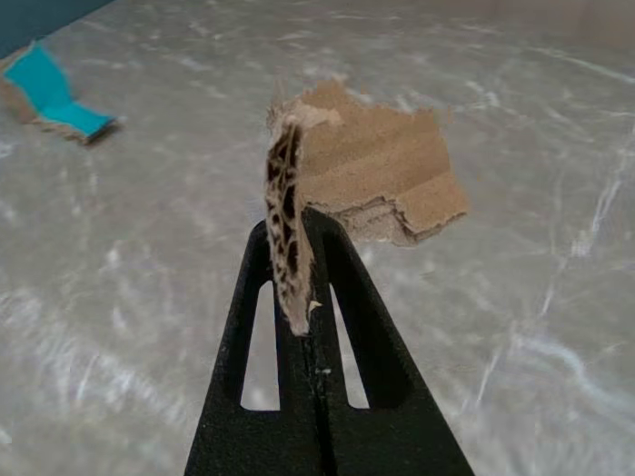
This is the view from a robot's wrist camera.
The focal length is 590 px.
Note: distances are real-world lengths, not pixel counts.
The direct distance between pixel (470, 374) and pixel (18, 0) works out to 50.4 centimeters.
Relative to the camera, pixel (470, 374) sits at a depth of 27.8 centimeters.
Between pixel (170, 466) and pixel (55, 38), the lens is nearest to pixel (170, 466).
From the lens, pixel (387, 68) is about 47.5 centimeters away.
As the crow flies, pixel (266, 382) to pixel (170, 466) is 5.7 centimeters.
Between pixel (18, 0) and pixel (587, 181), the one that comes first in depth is pixel (587, 181).
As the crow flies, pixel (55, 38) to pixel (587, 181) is 47.6 centimeters.
